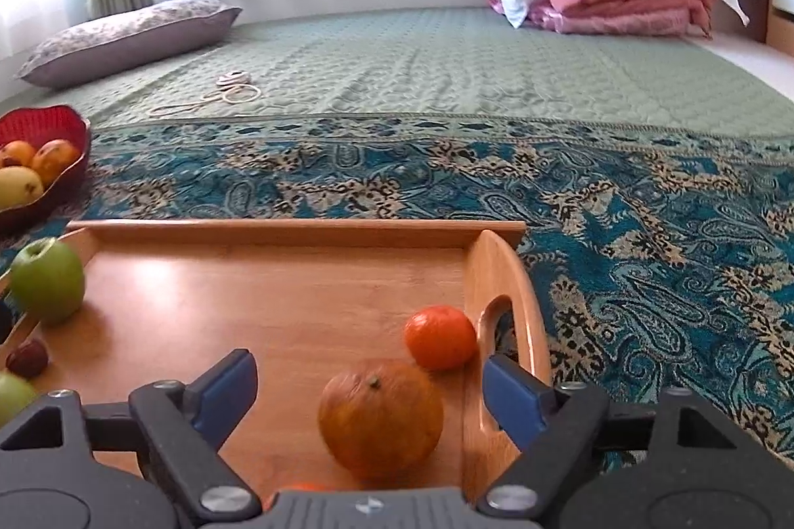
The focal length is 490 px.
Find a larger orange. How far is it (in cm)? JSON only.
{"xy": [381, 418], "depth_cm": 18.0}
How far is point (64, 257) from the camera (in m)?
0.29
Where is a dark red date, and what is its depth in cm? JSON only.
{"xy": [27, 358], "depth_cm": 24.8}
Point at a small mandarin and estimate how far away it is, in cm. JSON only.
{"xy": [440, 338], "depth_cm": 23.7}
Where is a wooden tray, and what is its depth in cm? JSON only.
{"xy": [299, 231], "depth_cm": 34.8}
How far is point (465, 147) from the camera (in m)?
0.48
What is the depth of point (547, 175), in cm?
43.9
